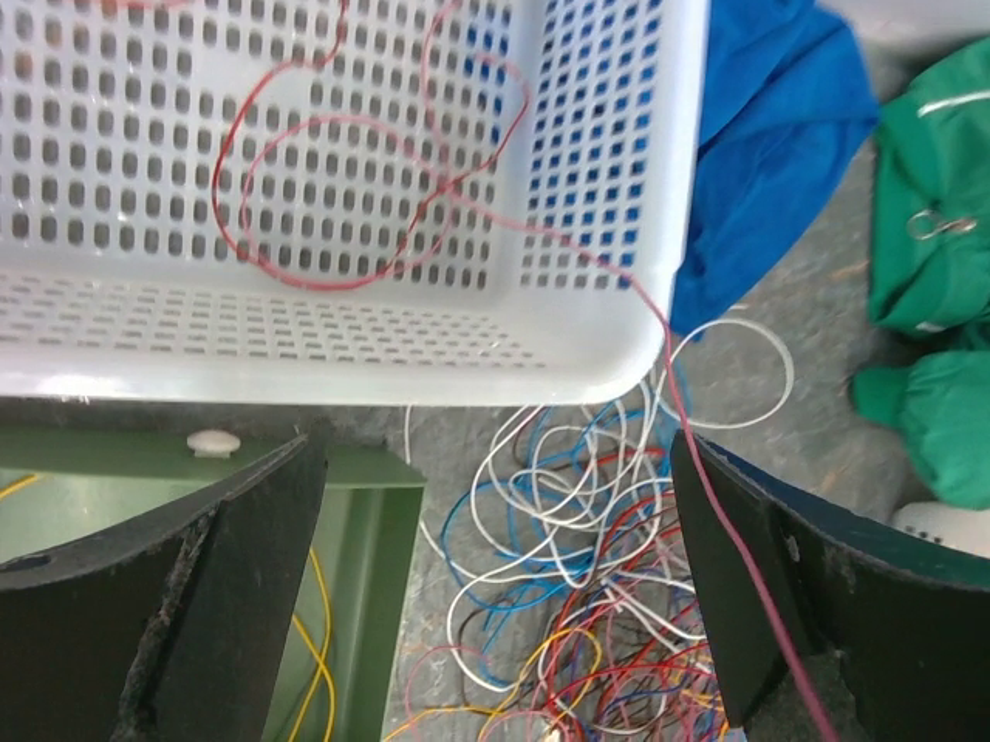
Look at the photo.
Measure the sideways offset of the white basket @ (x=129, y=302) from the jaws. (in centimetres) 14.7cm to the left
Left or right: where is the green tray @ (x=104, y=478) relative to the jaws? Left
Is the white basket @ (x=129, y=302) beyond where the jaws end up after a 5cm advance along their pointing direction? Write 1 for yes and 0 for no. 1
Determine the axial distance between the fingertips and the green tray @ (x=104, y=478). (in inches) 1.2in
